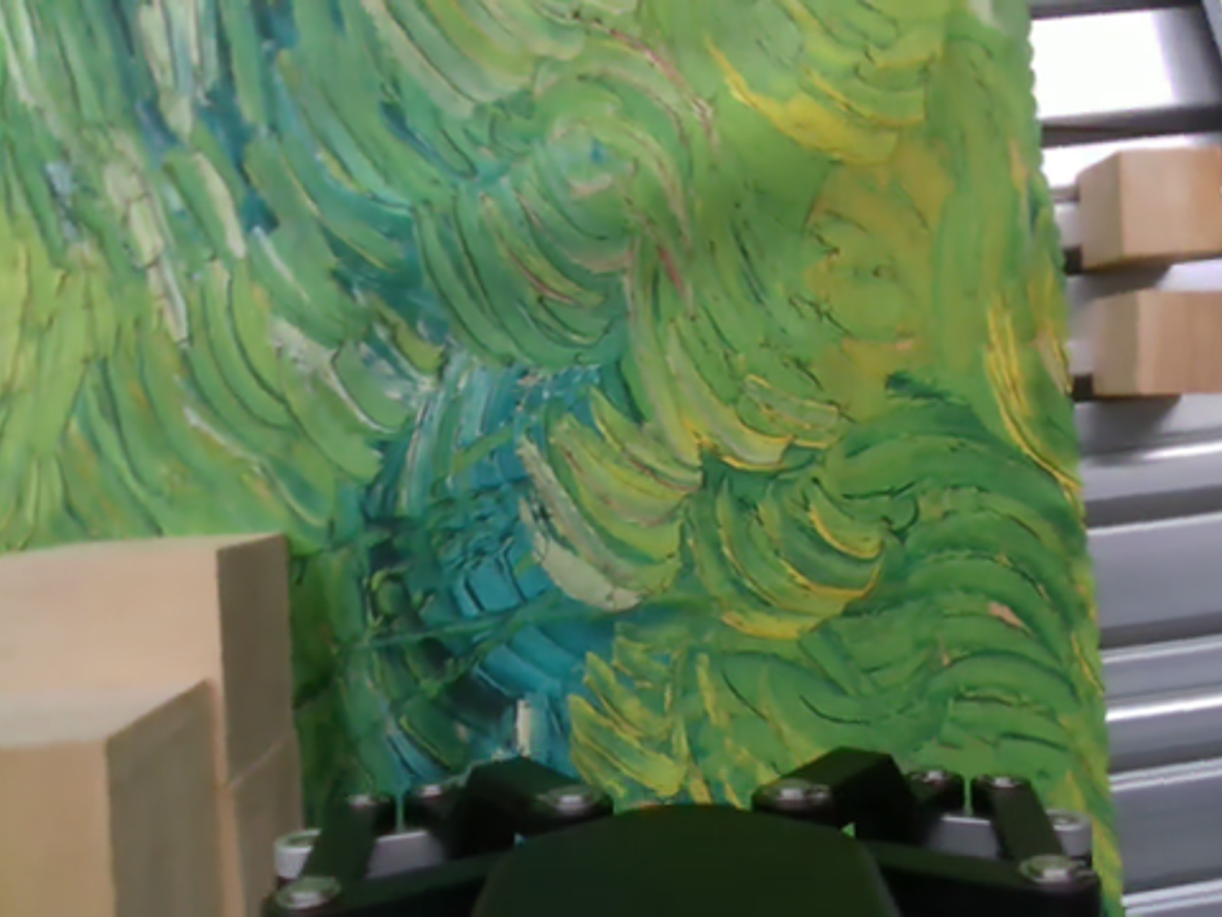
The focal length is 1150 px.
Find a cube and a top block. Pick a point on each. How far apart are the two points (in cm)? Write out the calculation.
Cube: pixel (1162, 329), depth ≈ 33.2 cm
Top block: pixel (110, 615), depth ≈ 27.9 cm
Difference in the image plane ≈ 28.5 cm
Depth difference = 33.2 - 27.9 = 5.3 cm
Total distance = √(difference in the image plane² + depth difference²) = √(28.5² + 5.3²) = 29.0 cm
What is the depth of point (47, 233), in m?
0.334
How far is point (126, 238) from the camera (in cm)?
33.5
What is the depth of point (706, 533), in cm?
34.9
